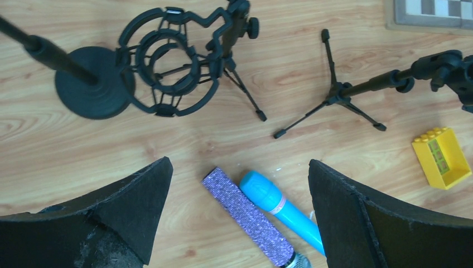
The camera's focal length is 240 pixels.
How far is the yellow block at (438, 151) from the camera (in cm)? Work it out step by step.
True span ≈ 10.8 cm
Opposite edges: (429, 130), (453, 185)
Span in the image = √((453 - 429)² + (185 - 130)²) = 60 px
Depth = focal length · true span / span in the image = 240 · 10.8 / 60 = 43.2 cm
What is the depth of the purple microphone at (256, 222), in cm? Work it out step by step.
True span ≈ 3.8 cm
Opposite edges: (246, 233), (264, 216)
Span in the image = √((264 - 246)² + (233 - 216)²) = 25 px
Depth = focal length · true span / span in the image = 240 · 3.8 / 25 = 36.5 cm
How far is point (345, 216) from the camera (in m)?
0.10
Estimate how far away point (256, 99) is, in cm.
41.3
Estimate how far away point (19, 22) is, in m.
0.35
